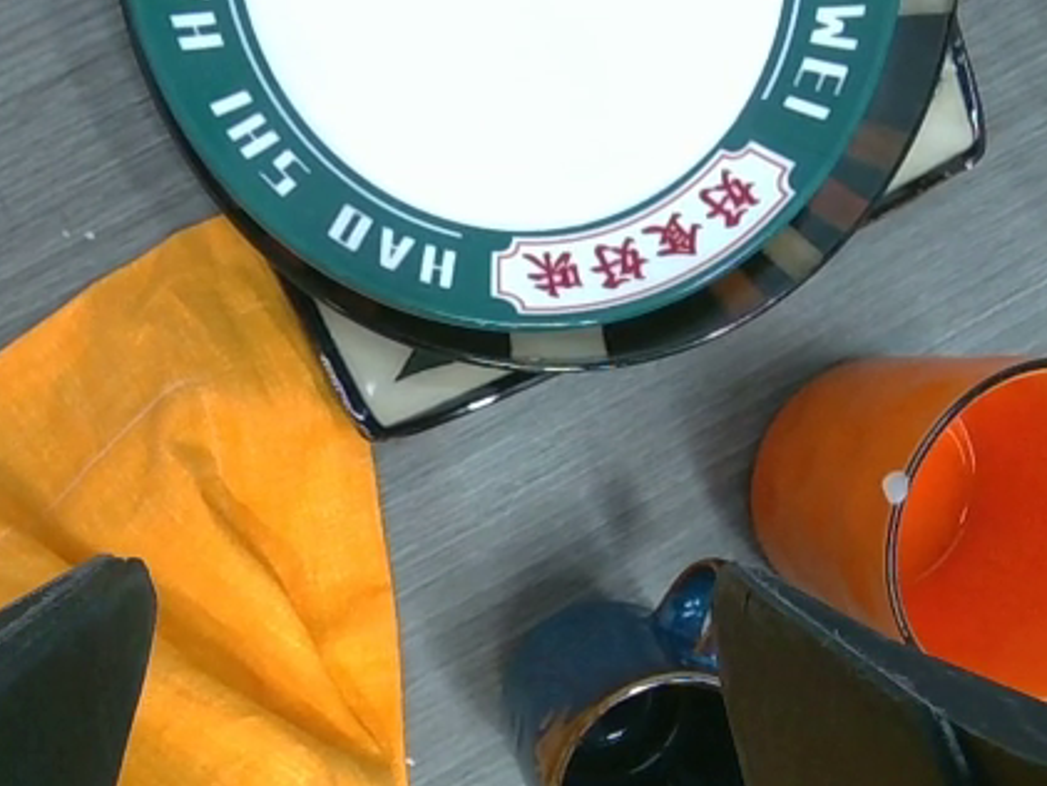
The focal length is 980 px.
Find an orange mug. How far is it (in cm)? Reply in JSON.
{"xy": [993, 508], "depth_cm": 31.0}
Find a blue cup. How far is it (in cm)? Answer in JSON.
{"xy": [613, 682], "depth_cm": 23.9}
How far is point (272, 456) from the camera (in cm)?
27.7
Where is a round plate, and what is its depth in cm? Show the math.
Pixel: (530, 95)
Edge pixels: (162, 97), (874, 97)
Span in the image = 874 - 162 = 712 px
Actual span ≈ 18.3 cm
Distance = focal length · actual span / span in the image = 980 · 18.3 / 712 = 25.2 cm
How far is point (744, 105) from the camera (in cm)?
26.6
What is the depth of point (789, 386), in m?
0.313
